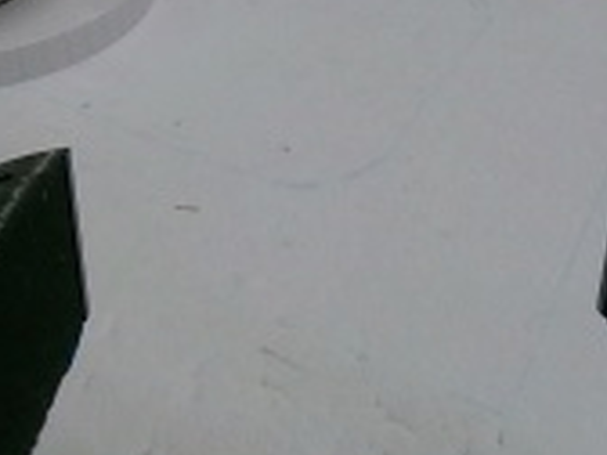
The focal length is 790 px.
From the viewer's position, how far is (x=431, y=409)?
19.9 cm

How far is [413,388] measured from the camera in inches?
8.04

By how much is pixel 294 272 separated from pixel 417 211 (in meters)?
0.05

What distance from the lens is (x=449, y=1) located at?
36.5 centimetres

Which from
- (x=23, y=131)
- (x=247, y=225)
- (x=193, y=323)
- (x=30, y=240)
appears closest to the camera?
(x=30, y=240)

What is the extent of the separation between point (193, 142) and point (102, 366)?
10.1 centimetres

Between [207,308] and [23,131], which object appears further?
[23,131]

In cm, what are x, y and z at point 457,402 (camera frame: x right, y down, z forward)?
(3.9, 4.5, 20.1)

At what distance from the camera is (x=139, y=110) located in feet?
0.97

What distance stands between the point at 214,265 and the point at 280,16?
0.516ft

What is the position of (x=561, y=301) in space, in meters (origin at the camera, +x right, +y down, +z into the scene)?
(0.074, 0.021, 0.227)

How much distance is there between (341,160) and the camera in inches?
10.84

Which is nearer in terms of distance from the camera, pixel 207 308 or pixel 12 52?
pixel 207 308

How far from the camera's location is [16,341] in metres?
0.09

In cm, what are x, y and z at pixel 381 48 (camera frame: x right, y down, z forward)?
(3.2, -7.5, 33.1)

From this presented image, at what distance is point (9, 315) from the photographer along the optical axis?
0.282 feet

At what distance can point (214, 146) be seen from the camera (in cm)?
28.0

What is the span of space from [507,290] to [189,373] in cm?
9.5

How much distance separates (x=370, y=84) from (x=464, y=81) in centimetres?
3.8

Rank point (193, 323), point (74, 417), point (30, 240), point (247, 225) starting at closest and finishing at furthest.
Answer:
point (30, 240)
point (74, 417)
point (193, 323)
point (247, 225)

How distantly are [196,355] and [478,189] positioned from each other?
0.11 meters

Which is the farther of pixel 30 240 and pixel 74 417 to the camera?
pixel 74 417

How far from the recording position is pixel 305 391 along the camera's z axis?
0.20 metres
